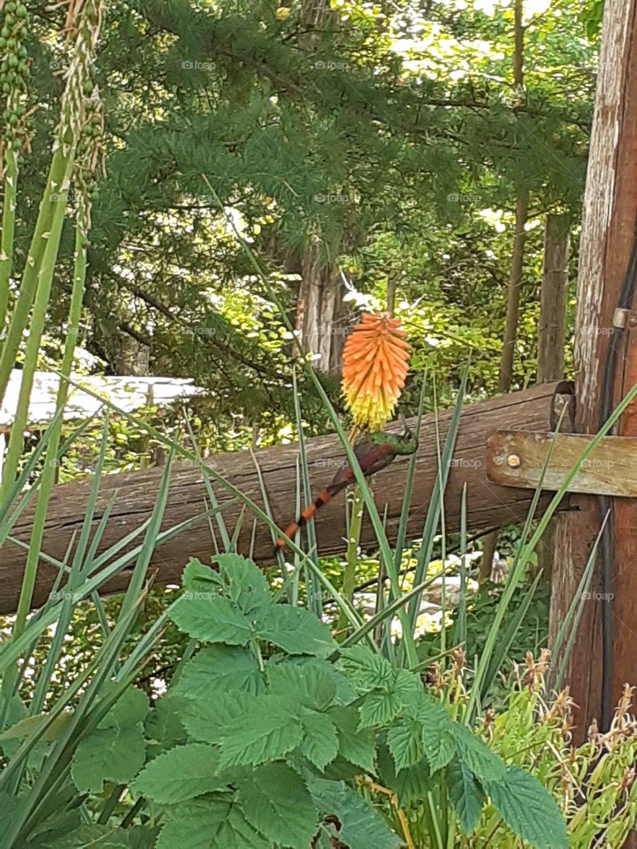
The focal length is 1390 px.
- the orange flower spike len (metres): 0.12
- the hummingbird major axis length (metres): 0.19
- the orange flower spike grip opening (metres): 0.07
